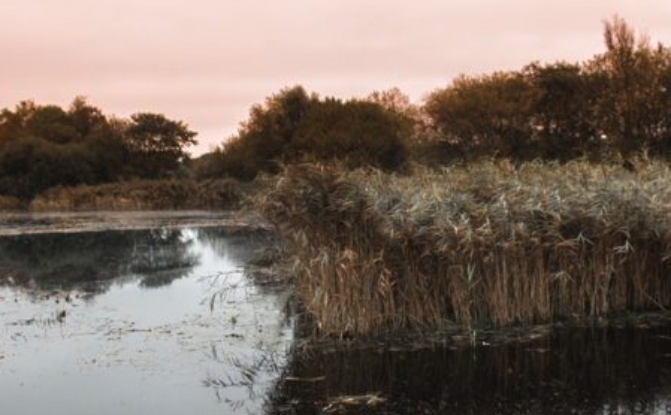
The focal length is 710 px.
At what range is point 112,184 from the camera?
1919 inches

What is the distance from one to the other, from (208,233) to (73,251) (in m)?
5.86

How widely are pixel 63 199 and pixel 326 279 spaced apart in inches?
1686

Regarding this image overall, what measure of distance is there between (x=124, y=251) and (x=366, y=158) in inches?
966

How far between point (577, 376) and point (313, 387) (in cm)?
272

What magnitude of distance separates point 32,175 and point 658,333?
5004 centimetres

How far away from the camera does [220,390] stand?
729 centimetres

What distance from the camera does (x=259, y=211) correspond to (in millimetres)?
9632

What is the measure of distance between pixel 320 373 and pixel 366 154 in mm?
36752

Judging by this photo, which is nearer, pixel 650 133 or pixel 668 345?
pixel 668 345

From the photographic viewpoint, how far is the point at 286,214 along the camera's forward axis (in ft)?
30.7

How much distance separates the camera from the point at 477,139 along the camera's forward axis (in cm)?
4281

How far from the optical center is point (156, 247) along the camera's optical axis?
21.6m

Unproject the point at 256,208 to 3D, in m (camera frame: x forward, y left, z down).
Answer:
(9.65, 1.06, 0.01)

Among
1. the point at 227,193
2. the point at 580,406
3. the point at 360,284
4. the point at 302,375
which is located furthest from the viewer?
the point at 227,193

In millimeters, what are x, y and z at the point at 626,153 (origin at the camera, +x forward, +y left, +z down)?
(35374, -14795, -2767)

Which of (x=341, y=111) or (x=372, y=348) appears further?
(x=341, y=111)

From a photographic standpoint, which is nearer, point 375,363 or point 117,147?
point 375,363

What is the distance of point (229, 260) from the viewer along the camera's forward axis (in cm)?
1781

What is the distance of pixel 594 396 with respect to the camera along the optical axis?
6629 millimetres

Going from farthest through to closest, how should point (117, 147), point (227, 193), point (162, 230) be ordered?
1. point (117, 147)
2. point (227, 193)
3. point (162, 230)

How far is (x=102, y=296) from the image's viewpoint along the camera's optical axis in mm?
13187

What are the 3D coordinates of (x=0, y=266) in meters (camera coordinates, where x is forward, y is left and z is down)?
(17.51, 8.00, 1.41)
